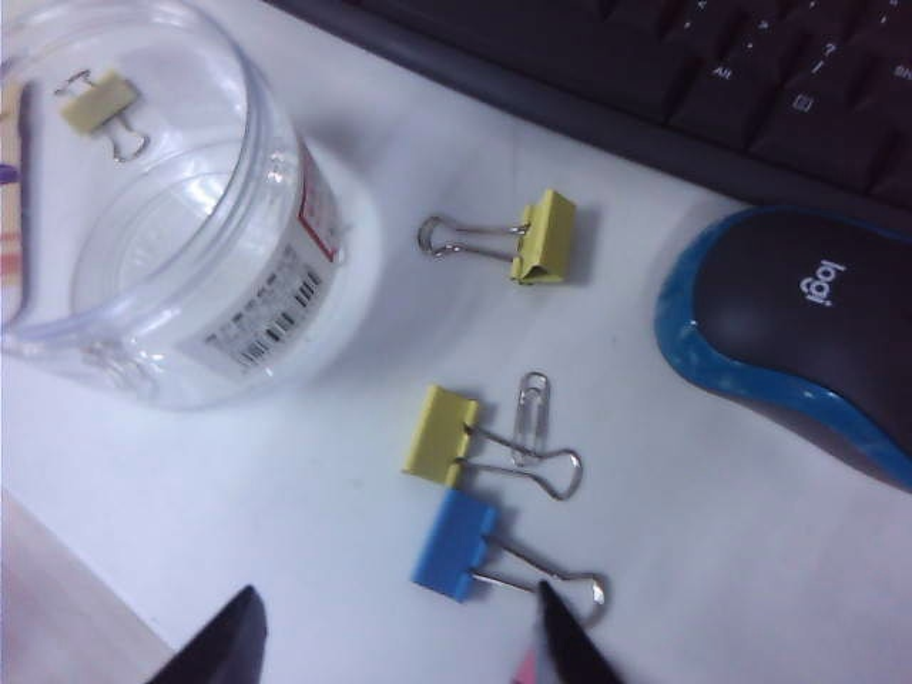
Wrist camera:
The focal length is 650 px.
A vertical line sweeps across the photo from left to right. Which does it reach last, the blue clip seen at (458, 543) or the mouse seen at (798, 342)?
The mouse
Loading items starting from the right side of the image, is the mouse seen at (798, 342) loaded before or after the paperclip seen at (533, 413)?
Before
